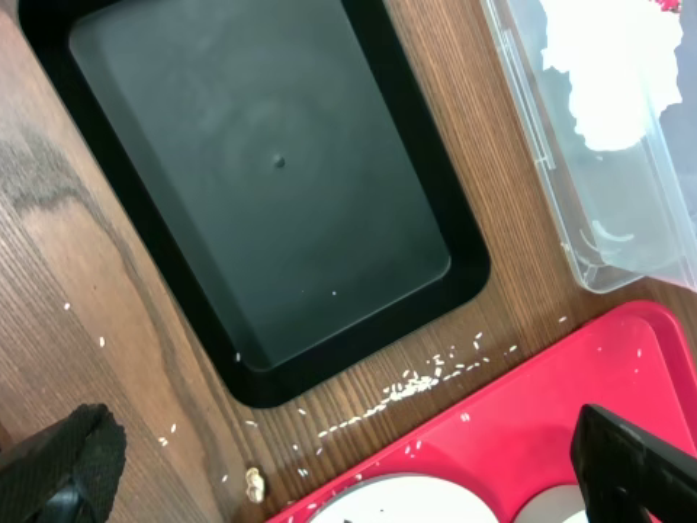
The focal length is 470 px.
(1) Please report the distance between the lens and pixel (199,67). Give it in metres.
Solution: Roughly 0.295 metres
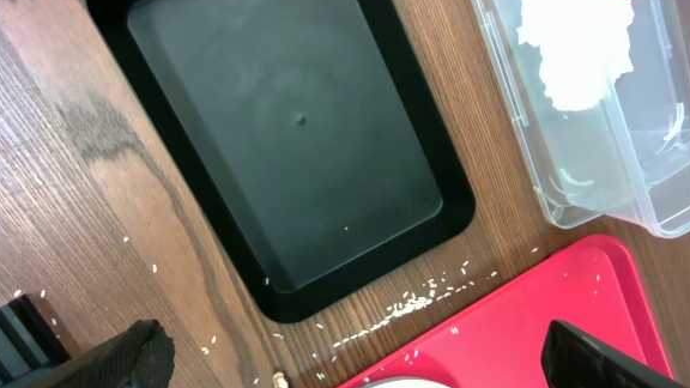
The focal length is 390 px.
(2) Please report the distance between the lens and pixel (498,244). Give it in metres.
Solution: Roughly 0.359 metres
